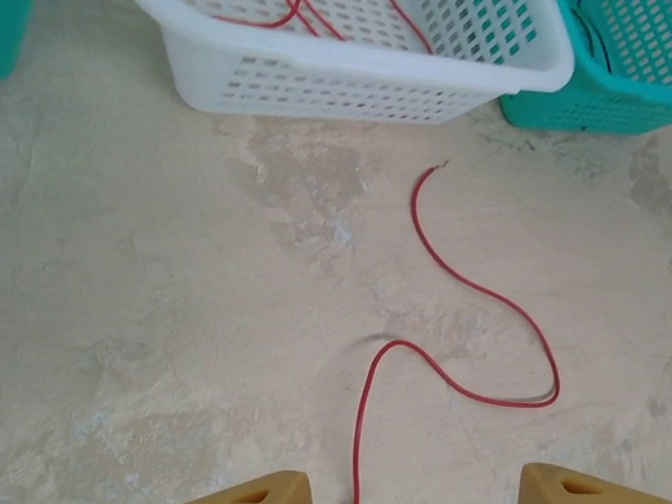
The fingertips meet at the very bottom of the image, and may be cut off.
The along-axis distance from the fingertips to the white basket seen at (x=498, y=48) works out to 33 centimetres.
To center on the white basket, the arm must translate right.
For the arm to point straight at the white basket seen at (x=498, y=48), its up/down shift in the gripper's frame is 8 centimetres up.
